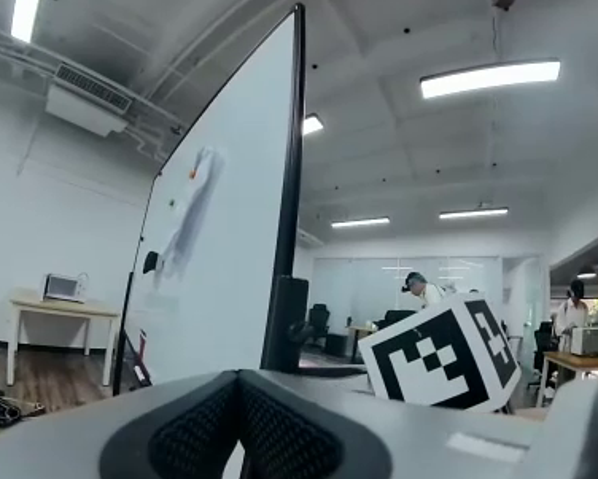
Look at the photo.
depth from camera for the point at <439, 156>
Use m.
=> Around 3.89 m.
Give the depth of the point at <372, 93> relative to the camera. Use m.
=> That's 2.77 m.
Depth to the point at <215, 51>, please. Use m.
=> That's 1.88 m.
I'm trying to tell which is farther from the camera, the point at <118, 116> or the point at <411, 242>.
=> I'd go with the point at <411, 242>.
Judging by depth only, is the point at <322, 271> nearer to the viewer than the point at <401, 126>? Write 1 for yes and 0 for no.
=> 0
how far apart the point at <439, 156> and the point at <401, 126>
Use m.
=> Close to 1.08 m.
